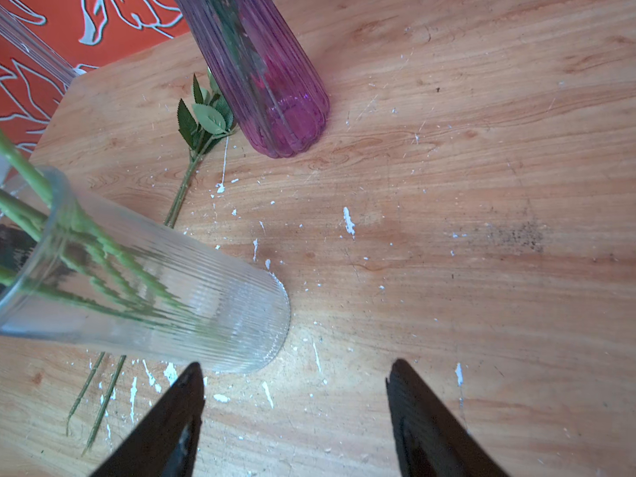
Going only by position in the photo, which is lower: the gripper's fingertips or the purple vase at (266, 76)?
the gripper's fingertips
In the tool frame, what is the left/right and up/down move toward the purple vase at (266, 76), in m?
0.026 to the left, 0.069 up
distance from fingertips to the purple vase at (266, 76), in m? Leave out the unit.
0.238
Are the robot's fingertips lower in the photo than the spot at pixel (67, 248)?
yes
